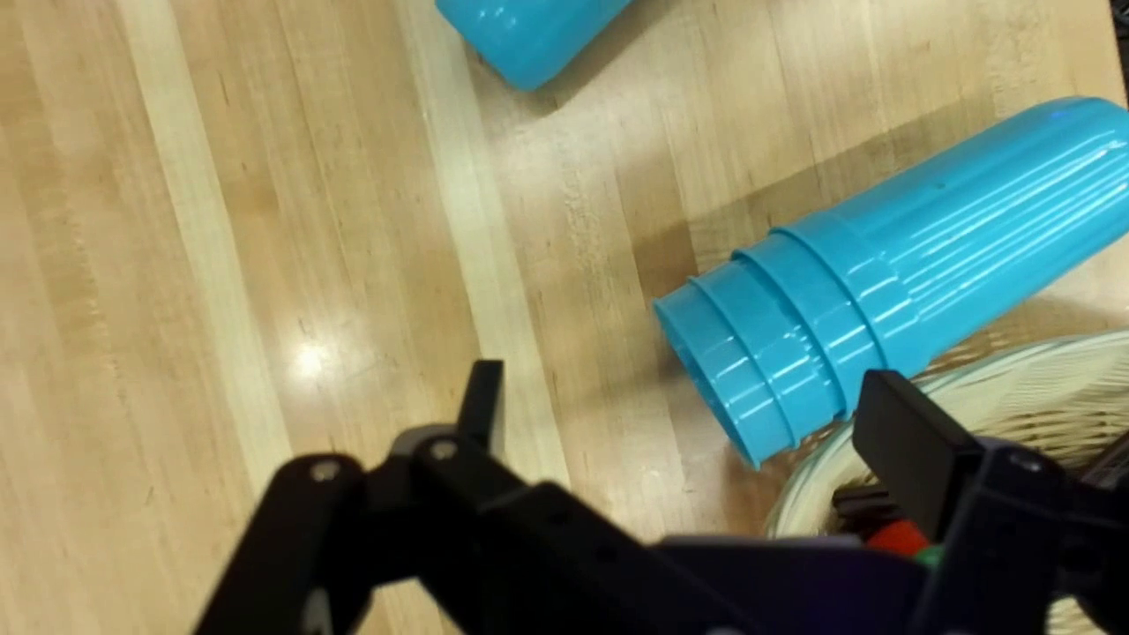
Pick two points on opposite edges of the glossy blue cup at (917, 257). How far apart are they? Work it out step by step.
Physical size ≈ 6.1 cm
Opposite edges: (875, 187), (965, 337)
Size in the image = √((965 - 875)² + (337 - 187)²) = 175 px
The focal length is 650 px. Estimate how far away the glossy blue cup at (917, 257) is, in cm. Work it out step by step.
Distance = focal length · physical size / size in the image = 650 · 6.1 / 175 = 22.7 cm
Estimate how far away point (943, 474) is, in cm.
12.6
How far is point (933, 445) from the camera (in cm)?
12.9
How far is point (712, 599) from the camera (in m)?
0.073
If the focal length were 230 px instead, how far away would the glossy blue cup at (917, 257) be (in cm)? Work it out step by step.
Distance = focal length · physical size / size in the image = 230 · 6.1 / 175 = 8.0 cm
